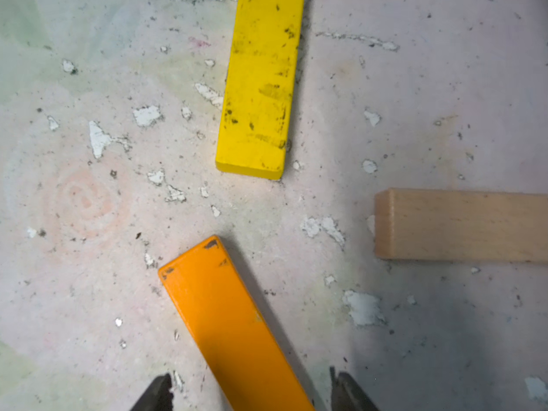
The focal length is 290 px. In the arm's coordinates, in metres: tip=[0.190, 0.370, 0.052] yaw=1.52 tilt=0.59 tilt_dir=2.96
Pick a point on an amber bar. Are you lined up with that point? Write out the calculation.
Amber bar: pixel (229, 338)
Going straight down, the gripper lands at: (240, 360)
Gap right in the picture ≈ -0.005 m
Gap up in the picture ≈ 0.008 m
Picture right, in the arm's axes = (cos(yaw), sin(yaw)) = (cos(1.52), sin(1.52)) = (0.051, 0.999)
Picture up, in the arm's axes = (-sin(yaw), cos(yaw)) = (-0.999, 0.051)
Move = gap right × picture right + gap up × picture up = -0.005 × (0.051, 0.999) + 0.008 × (-0.999, 0.051) = (-0.008, -0.005) m
Target = tip + move = (0.190, 0.370) + (-0.008, -0.005) = (0.182, 0.365) m
Distance to move = √((-0.008)² + (-0.005)²) = 0.009 m
Lined up (within 0.02 m)? 0.009 < 0.02, so yes
